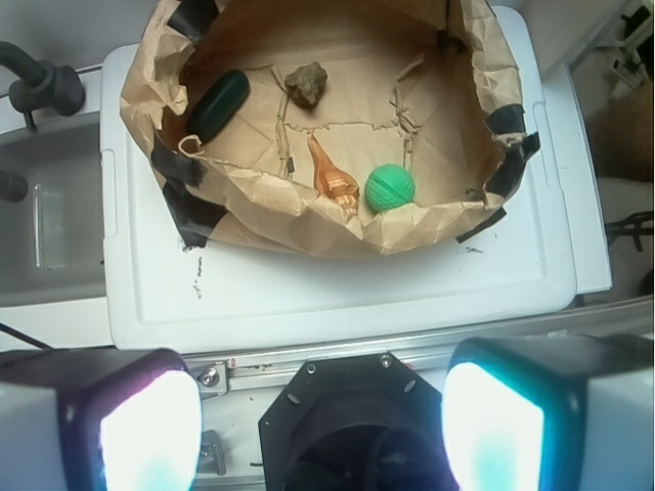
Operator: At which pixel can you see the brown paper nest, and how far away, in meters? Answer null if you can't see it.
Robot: <154, 92>, 0.205m
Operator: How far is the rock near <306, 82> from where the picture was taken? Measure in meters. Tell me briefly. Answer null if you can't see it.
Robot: Maybe 0.275m.
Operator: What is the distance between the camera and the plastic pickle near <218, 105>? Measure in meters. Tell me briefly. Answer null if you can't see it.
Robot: Close to 0.284m.
